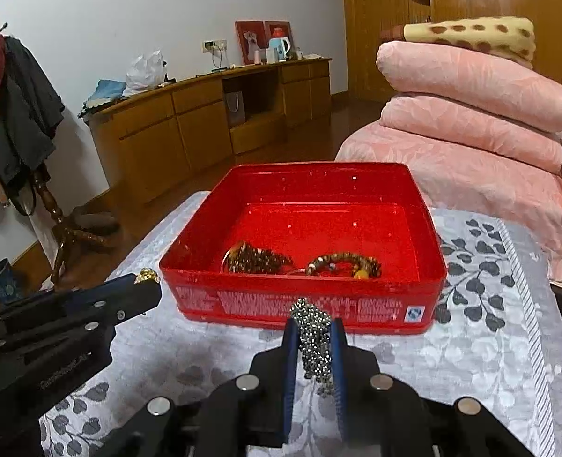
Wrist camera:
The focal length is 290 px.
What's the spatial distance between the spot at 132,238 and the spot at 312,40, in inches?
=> around 113.1 in
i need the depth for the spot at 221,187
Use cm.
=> around 37.6 cm
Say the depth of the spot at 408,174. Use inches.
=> around 13.4 in
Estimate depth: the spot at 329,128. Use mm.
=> around 2420 mm
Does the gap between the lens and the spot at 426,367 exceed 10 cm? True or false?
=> true
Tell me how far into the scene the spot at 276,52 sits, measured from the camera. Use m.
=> around 2.013 m
